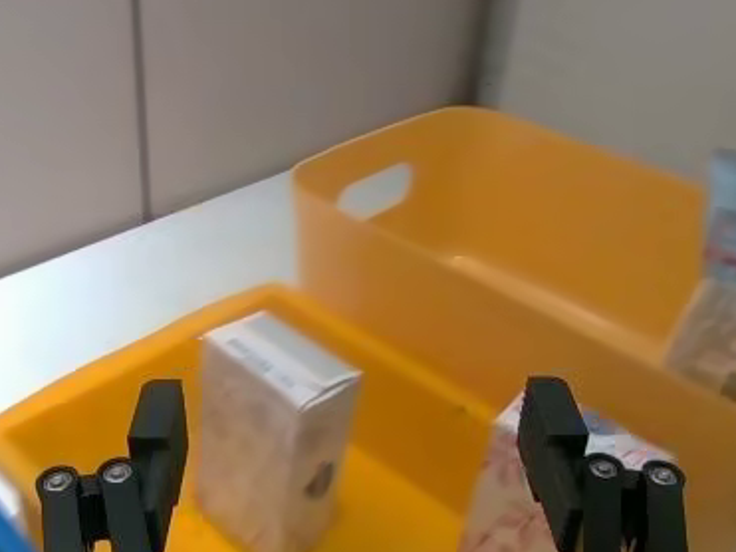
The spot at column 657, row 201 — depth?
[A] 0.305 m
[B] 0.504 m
[B]
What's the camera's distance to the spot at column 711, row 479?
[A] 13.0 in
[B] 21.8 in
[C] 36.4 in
[A]
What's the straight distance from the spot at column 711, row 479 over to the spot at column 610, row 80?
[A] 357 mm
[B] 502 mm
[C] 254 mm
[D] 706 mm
[B]
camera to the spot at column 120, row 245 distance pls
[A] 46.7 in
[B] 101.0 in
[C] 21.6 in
[C]
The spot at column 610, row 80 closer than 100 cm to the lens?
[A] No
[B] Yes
[B]
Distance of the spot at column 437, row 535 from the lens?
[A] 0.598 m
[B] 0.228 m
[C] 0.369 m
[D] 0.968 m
[C]
